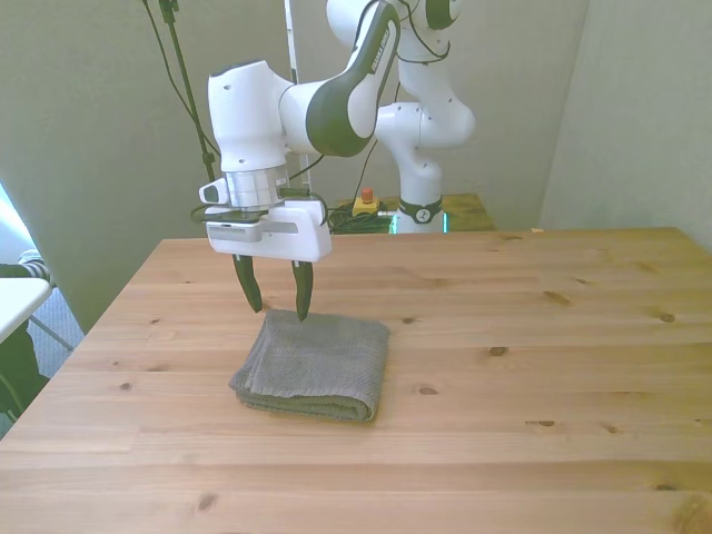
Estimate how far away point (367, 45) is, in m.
0.581
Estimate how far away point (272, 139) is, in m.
0.560
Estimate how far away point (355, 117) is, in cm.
54.6
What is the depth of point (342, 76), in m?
0.557
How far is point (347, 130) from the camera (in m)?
0.547
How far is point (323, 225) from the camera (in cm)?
58.3
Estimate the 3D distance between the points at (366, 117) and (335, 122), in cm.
4.6
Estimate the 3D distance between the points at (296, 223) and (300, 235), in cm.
1.7
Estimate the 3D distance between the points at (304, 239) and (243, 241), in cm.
10.9
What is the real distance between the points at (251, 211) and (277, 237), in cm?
4.8
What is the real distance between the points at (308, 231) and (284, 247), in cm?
5.1
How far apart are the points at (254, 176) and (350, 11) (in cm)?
29.0
